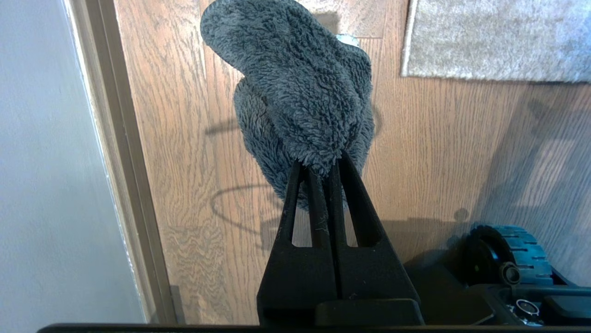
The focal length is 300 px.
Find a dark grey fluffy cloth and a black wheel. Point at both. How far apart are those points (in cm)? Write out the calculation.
Dark grey fluffy cloth: pixel (302, 102), depth ≈ 11.7 cm
Black wheel: pixel (499, 244), depth ≈ 46.0 cm
Gap across the image ≈ 33.9 cm
Depth gap = 46.0 - 11.7 = 34.3 cm
Total distance = √(gap across the image² + depth gap²) = √(33.9² + 34.3²) = 48.2 cm
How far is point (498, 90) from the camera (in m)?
0.45
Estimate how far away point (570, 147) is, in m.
0.48
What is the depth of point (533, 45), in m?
0.41
